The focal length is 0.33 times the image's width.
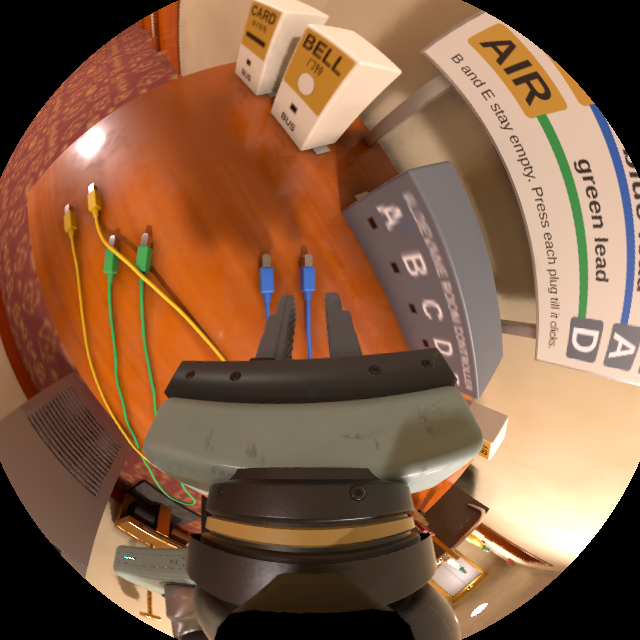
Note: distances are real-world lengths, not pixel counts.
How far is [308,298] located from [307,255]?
1.79 inches

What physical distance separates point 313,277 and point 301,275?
0.52 inches

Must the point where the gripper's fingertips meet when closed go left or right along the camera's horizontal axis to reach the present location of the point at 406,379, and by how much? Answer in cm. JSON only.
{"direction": "right", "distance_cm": 3.7}

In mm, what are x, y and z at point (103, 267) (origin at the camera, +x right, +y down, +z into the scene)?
(-236, -57, 137)

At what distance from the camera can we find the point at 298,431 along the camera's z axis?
0.170ft

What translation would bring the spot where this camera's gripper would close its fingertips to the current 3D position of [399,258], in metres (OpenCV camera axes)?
(0.091, -0.053, 0.042)

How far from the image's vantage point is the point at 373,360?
75 millimetres

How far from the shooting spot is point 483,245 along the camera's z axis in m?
0.176

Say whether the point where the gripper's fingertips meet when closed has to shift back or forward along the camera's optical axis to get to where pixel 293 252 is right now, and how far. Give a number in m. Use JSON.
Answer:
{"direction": "forward", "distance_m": 0.057}

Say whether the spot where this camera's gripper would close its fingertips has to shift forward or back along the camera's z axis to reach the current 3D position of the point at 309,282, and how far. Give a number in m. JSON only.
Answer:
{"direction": "forward", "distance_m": 0.053}

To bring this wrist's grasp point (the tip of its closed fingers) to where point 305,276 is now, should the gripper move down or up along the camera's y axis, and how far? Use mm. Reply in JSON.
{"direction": "up", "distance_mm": 33}

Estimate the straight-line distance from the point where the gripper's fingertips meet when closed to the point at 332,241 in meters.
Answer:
0.111

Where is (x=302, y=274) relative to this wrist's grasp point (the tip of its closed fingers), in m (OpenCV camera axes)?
(-0.011, -0.036, 0.053)

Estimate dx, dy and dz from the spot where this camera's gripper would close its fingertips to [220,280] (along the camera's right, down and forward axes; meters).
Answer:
(-0.093, -0.028, 0.032)

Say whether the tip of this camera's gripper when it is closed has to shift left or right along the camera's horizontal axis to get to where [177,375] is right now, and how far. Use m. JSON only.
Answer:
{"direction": "left", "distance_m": 0.050}

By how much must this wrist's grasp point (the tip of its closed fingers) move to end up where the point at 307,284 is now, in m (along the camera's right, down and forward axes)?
(-0.005, -0.025, 0.052)

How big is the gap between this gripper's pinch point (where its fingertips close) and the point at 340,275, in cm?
9.7

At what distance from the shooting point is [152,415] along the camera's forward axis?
0.570 ft

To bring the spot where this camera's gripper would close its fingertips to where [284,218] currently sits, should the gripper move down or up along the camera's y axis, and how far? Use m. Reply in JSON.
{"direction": "up", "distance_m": 0.100}

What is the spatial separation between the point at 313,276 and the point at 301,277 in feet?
0.043
